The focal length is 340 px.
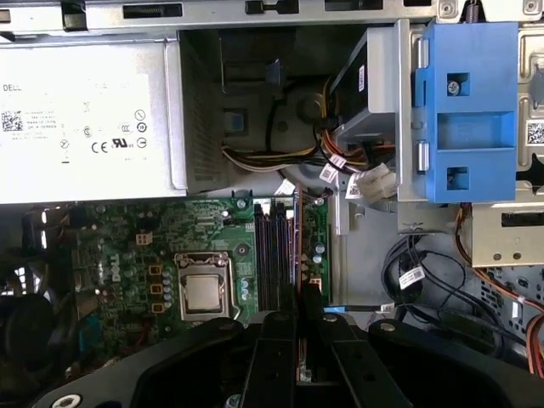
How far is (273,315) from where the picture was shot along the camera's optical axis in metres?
0.123

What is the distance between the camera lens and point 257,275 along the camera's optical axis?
12.33 inches

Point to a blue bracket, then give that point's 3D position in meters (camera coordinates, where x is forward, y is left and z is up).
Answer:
(467, 111), at (0.154, -0.090, 0.044)

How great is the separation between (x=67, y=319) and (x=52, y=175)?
0.487 ft

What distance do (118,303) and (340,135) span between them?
0.258m

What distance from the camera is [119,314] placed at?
1.060ft

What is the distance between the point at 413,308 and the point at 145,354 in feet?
0.929

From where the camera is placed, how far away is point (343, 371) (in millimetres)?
82

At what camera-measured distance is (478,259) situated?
6.65 inches

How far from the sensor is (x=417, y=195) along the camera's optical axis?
0.168 metres

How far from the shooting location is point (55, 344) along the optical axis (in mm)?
247

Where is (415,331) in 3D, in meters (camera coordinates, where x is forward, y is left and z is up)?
(0.109, -0.047, -0.041)

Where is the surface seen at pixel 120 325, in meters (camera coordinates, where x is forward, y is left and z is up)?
(0.324, 0.148, -0.115)

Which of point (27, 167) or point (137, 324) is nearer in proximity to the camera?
point (27, 167)

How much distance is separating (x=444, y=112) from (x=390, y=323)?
10.0 cm

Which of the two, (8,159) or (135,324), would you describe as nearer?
(8,159)

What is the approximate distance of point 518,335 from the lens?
0.276 metres

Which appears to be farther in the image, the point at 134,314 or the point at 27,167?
the point at 134,314
